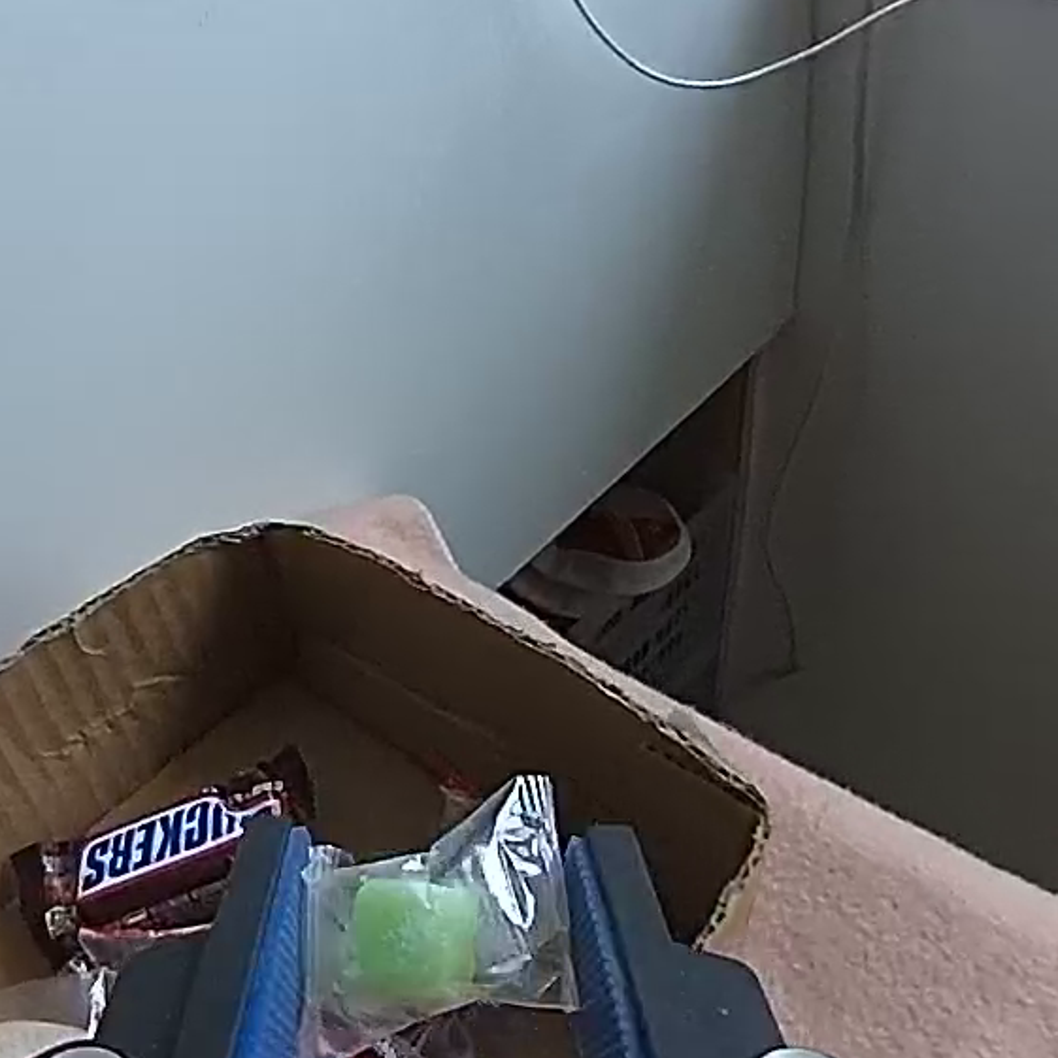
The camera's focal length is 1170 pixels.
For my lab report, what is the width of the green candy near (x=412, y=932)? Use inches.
0.5

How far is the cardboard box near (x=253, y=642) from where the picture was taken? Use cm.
32.7

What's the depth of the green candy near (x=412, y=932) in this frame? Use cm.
11.7

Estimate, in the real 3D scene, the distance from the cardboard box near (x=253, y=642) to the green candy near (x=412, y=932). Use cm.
21.6

